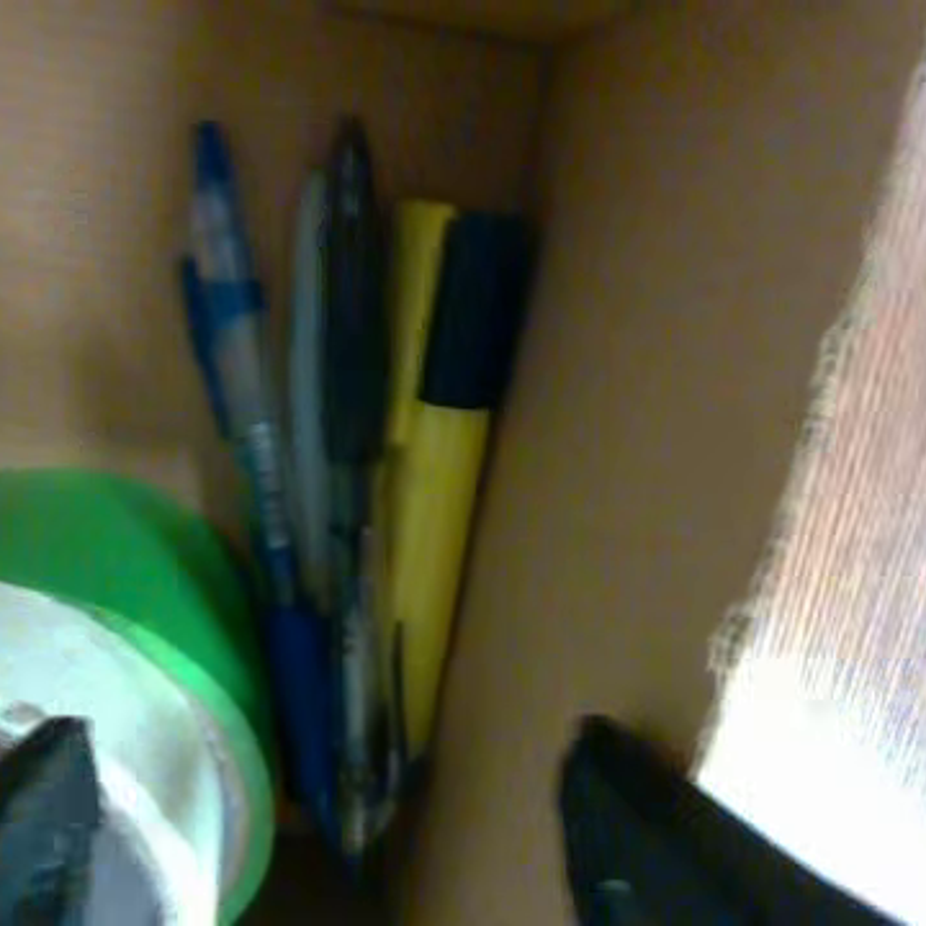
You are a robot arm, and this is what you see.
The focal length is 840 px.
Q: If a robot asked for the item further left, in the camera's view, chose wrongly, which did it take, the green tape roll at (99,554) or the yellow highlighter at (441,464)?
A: the yellow highlighter
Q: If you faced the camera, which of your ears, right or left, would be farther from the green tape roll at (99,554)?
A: left
